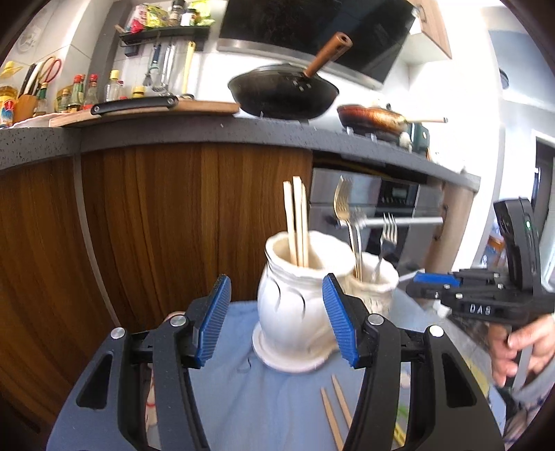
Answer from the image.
Not the pixel distance, the real one: how far is point 171,134 from point 235,389?
36.3 cm
how much behind point 301,357 is point 331,81
67.6 cm
Order point 188,270 and point 235,389 by distance to the camera: which is closest?
Point 235,389
Guess how far point 219,235 is from the lens.
40.8 cm
What's the as-the-crow-flies distance from point 279,152 to point 188,270?
29.8 cm
Okay, point 279,152 versus point 171,134: which one's closer to the camera?
Point 171,134
